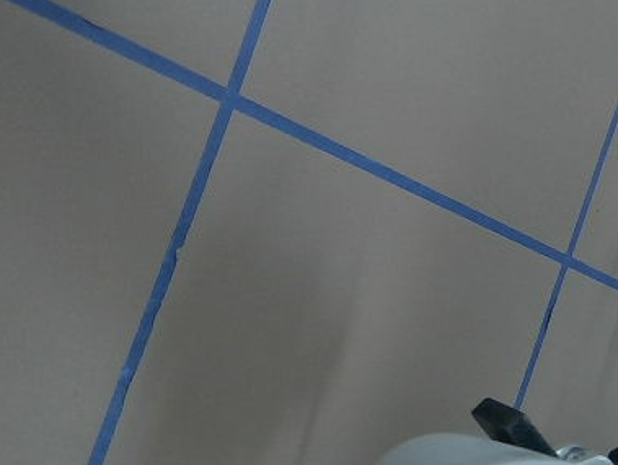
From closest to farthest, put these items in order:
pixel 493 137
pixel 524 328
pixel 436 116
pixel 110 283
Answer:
1. pixel 110 283
2. pixel 436 116
3. pixel 493 137
4. pixel 524 328

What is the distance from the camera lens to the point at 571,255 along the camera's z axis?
0.72 m

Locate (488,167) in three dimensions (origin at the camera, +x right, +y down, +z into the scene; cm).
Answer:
(15.0, -5.5, 63.3)

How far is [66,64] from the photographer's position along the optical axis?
1.390 ft

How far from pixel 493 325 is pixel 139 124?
14.69 inches

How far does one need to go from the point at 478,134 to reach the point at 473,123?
12 mm

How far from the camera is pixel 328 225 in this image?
548 millimetres

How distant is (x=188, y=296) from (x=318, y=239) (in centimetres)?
10.6

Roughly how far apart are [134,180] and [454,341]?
0.32 meters

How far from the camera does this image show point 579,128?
2.274 feet

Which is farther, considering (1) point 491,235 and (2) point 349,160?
(1) point 491,235

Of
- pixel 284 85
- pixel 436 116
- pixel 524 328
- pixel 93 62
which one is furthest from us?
pixel 524 328

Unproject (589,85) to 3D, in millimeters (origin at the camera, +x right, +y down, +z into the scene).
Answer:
(257, -134, 690)

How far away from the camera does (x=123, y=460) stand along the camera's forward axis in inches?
19.14

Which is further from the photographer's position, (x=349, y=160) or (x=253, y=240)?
(x=349, y=160)

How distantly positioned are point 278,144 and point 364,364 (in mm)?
192

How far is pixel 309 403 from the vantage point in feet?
1.86

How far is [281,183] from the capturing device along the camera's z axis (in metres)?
0.52

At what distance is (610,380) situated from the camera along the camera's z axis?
2.605 ft

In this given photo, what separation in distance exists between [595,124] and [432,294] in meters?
0.24

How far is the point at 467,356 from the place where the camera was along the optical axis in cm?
65.9

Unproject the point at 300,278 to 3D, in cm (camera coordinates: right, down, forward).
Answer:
(-0.6, 3.3, 54.2)

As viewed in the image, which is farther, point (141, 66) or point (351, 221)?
point (351, 221)
